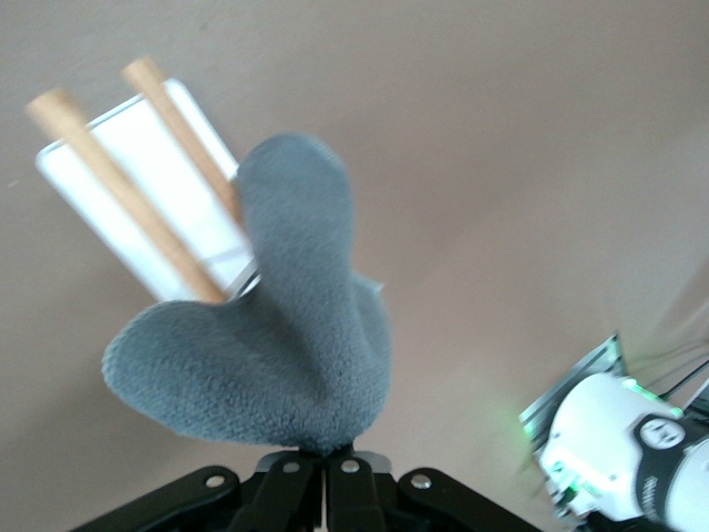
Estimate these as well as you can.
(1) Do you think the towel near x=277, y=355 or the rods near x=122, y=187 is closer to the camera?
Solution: towel
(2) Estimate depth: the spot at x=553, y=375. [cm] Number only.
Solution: 55.7
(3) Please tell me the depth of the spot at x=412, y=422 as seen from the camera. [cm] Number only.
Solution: 46.7
